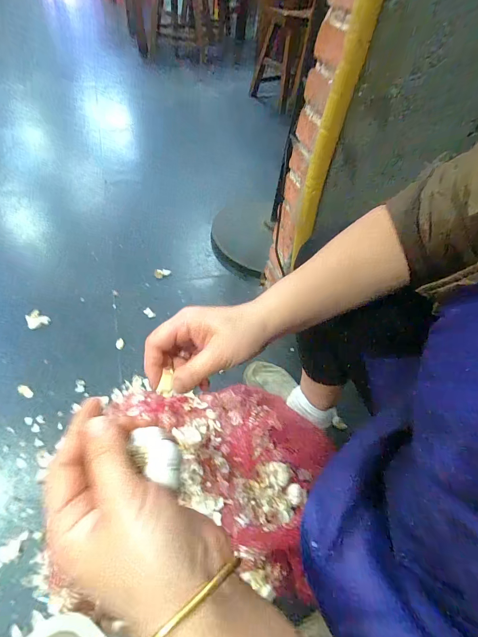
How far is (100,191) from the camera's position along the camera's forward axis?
1.269 meters

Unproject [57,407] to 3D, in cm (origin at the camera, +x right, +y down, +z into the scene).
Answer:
(-40.7, 20.1, 71.2)

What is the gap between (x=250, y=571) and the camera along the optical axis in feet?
1.775

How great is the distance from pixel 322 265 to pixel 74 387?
0.659 metres

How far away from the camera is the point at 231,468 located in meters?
0.624

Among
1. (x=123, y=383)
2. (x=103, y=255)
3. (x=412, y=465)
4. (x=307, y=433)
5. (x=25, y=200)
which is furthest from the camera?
(x=25, y=200)

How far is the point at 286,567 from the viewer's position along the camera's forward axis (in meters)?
0.553

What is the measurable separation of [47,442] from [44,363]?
193 millimetres

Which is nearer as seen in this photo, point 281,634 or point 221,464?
point 281,634

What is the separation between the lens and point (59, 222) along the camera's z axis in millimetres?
1204

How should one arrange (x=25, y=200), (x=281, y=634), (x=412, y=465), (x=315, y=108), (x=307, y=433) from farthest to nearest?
(x=25, y=200)
(x=307, y=433)
(x=315, y=108)
(x=412, y=465)
(x=281, y=634)

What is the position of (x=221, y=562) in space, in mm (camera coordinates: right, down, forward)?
(-10, 133, 171)

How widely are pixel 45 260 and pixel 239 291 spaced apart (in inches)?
24.83

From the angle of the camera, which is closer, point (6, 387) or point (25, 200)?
point (6, 387)

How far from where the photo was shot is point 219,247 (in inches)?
40.83

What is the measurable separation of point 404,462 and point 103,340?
722 millimetres

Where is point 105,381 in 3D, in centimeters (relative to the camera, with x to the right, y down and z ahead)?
(-32.5, 15.3, 77.1)

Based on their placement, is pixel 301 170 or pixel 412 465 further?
pixel 301 170

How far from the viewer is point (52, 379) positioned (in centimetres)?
74.5

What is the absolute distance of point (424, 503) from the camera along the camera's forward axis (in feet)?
1.091

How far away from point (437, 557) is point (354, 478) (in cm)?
9.9

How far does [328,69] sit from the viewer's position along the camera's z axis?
0.519 meters

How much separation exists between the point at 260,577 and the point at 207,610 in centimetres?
49.0
